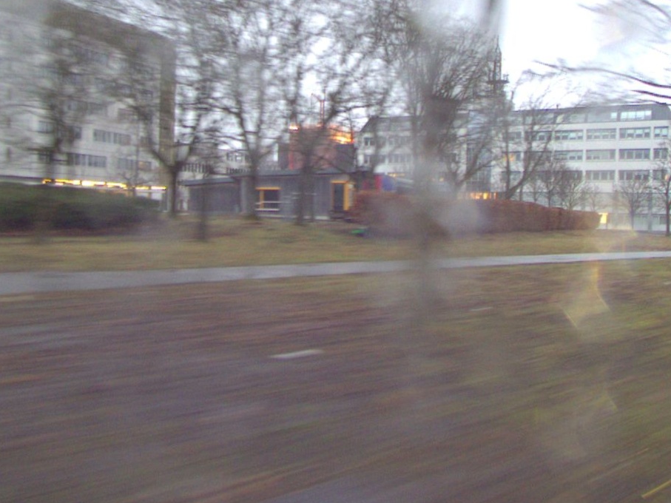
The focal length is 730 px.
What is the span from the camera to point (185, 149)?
113ft

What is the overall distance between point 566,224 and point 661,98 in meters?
48.5

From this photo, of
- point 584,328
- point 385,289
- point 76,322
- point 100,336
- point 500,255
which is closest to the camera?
point 100,336

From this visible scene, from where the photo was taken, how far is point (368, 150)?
77.1ft

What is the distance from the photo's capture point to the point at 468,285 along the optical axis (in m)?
12.5

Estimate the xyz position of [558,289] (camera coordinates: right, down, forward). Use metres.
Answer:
(3.82, 0.62, 12.98)

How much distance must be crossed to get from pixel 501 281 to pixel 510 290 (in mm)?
1510

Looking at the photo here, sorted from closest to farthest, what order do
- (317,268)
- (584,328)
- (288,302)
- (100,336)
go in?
(100,336) < (584,328) < (288,302) < (317,268)

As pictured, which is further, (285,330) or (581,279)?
(581,279)

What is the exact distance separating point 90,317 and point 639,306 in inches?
300

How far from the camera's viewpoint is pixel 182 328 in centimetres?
769

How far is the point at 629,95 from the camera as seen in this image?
17.8 metres

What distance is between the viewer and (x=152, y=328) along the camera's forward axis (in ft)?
24.8

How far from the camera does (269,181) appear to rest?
222ft

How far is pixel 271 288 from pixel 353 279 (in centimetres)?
203

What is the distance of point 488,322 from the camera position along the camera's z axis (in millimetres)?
8703

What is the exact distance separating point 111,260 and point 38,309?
6.84 metres

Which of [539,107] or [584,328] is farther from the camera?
[539,107]

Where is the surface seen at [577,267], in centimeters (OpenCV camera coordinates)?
(570, 35, 1786)

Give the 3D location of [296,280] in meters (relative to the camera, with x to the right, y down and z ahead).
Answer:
(-0.65, 0.47, 12.14)

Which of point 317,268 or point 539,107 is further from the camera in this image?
point 539,107

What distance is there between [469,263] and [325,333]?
33.7ft

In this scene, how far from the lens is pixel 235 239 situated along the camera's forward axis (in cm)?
2675
